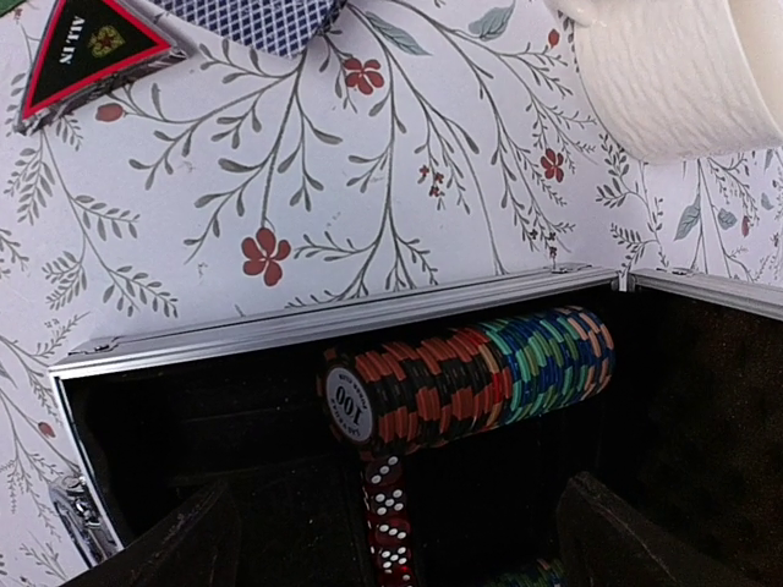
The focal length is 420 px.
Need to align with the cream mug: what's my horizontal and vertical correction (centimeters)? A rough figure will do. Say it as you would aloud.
Eleven centimetres to the right, eleven centimetres up.
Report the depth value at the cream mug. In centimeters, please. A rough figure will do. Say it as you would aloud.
Twelve centimetres.
